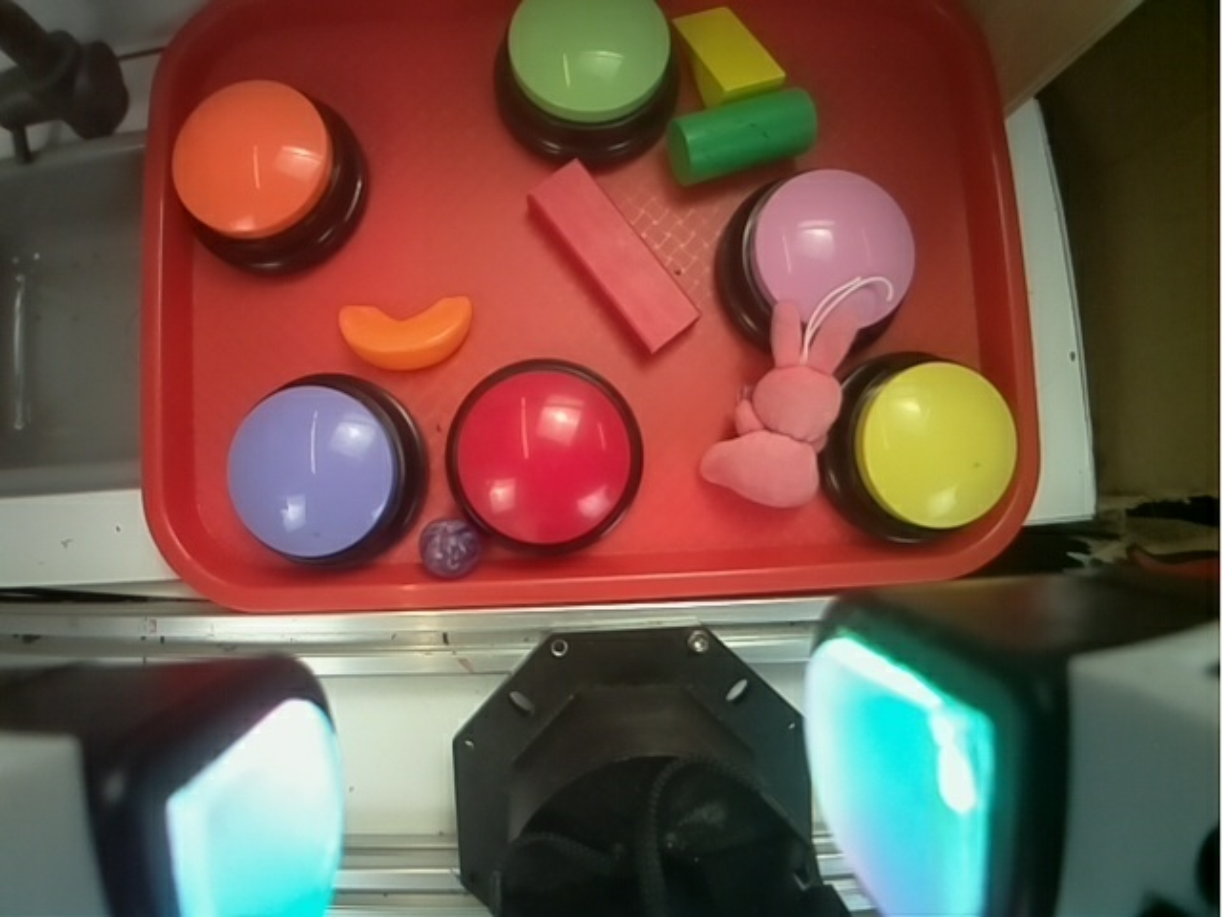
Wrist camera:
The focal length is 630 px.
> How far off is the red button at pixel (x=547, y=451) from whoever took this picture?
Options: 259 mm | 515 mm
259 mm
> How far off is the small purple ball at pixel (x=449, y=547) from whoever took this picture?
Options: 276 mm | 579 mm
276 mm
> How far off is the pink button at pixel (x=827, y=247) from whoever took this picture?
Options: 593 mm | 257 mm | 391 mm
257 mm
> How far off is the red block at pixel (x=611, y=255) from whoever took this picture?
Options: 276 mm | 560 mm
276 mm
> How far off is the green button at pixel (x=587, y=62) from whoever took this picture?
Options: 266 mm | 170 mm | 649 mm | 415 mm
266 mm
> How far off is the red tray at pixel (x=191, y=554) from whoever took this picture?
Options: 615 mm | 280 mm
280 mm
